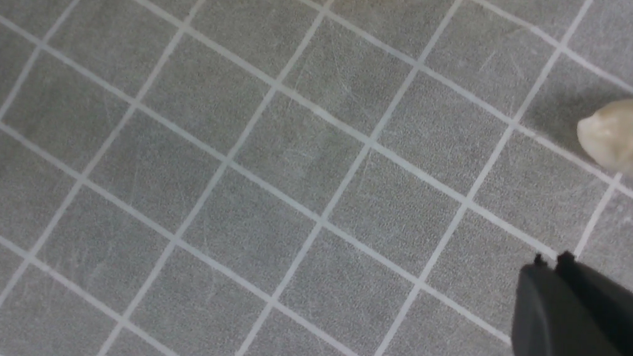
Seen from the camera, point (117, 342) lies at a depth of 0.241 m.
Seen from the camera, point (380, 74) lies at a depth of 0.251 m.
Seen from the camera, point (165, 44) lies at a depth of 0.257 m.
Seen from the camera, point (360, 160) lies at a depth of 0.246 m.
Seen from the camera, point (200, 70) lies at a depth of 0.255 m.
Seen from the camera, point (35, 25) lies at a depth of 0.261 m.
